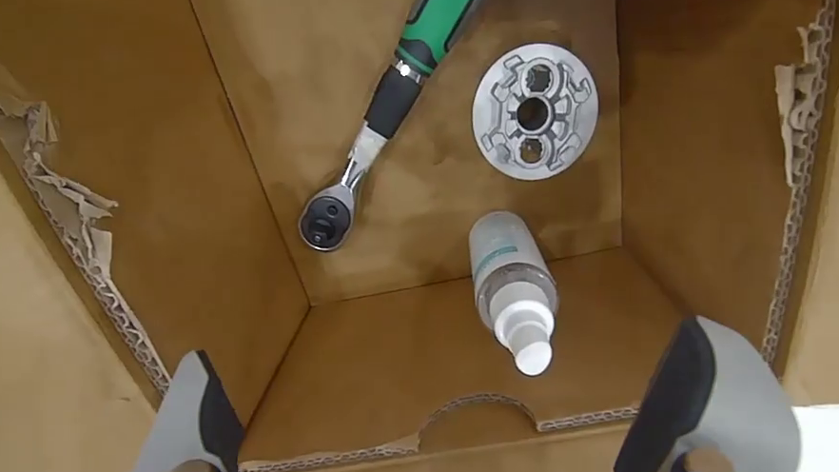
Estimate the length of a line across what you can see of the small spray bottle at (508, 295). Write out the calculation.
Real size ≈ 3.8 cm
Edges: (477, 310), (552, 276)
Size in the image = sqrt((552 - 477)^2 + (310 - 276)^2) = 82 px
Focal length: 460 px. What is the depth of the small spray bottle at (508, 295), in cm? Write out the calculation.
Distance from the camera = focal length * real size / size in the image = 460 * 3.8 / 82 = 21.3 cm
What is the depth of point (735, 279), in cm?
17.3
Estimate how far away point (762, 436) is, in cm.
7.6
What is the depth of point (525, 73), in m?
0.203
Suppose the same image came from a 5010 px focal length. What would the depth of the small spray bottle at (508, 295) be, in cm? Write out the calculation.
Distance from the camera = focal length * real size / size in the image = 5010 * 3.8 / 82 = 232.2 cm
